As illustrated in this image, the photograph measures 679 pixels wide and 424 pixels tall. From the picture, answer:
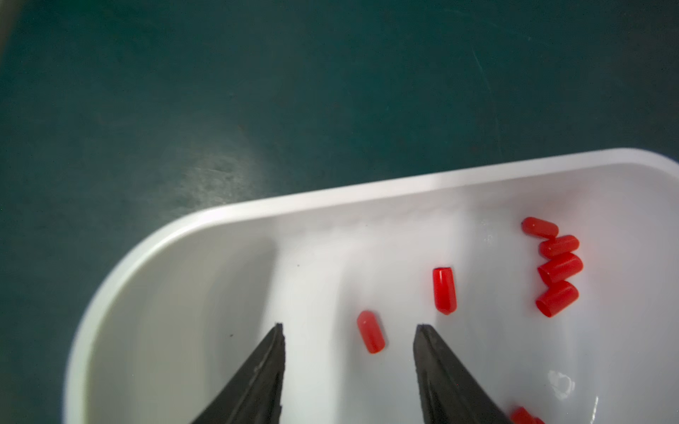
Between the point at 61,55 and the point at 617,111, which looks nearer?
the point at 61,55

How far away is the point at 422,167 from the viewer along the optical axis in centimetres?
16.5

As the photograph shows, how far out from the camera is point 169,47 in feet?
0.521

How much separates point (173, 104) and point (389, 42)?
0.505 ft

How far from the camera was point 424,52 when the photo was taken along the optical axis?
0.177 metres

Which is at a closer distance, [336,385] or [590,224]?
[336,385]

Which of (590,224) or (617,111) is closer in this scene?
(590,224)

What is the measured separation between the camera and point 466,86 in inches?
6.93

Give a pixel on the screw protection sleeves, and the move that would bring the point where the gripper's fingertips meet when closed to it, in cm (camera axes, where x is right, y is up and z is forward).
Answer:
(370, 332), offset (1.5, -1.9, 4.8)

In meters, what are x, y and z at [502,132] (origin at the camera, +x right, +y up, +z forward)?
(0.115, 0.051, 0.174)

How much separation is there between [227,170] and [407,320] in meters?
0.144

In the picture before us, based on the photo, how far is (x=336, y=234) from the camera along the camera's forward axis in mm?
148

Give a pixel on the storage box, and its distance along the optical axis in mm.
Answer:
[330, 198], 89 mm

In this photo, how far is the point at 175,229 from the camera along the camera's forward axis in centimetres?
8.5

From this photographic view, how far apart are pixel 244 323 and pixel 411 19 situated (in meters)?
0.228

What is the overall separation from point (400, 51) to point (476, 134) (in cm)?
7.9

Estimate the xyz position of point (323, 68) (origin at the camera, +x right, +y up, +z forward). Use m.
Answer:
(-0.015, 0.091, 0.167)

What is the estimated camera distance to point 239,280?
0.144m

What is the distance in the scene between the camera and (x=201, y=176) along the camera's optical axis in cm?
15.0
